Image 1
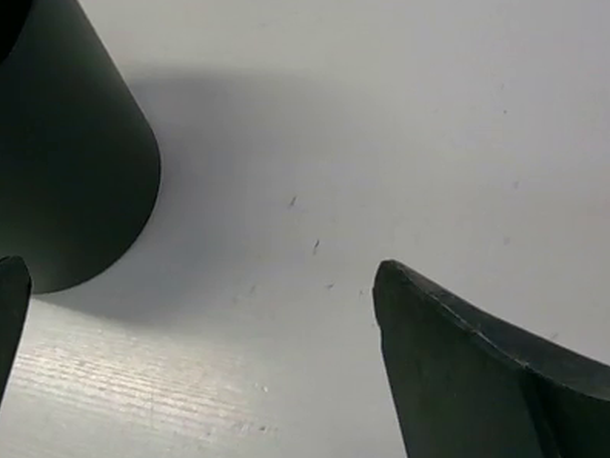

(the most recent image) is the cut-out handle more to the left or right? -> left
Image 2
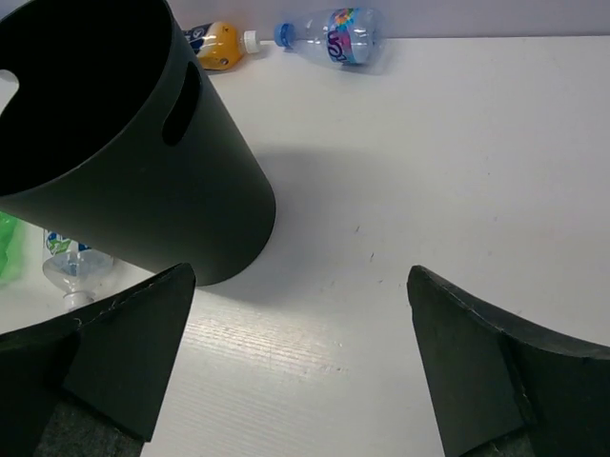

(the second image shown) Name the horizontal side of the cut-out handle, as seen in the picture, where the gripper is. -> right
